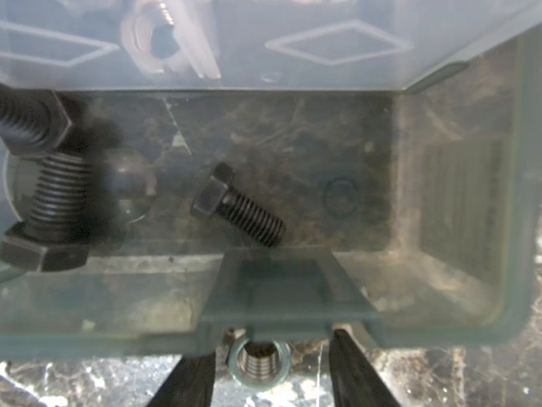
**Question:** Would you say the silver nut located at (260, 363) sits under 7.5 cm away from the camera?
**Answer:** no

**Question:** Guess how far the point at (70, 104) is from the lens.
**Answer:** 9.0 cm

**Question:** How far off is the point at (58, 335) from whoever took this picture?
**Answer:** 5.6 cm

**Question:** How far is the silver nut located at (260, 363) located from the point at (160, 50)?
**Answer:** 10.4 cm

